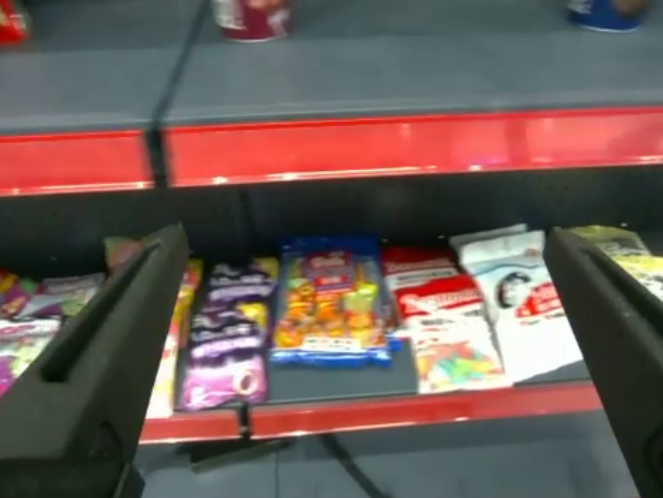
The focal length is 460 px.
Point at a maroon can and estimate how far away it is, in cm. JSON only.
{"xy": [257, 23], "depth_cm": 40.1}
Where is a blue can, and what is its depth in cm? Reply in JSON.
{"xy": [622, 21], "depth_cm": 41.1}
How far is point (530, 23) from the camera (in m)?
0.431
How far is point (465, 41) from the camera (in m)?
0.400
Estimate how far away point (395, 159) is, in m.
0.316
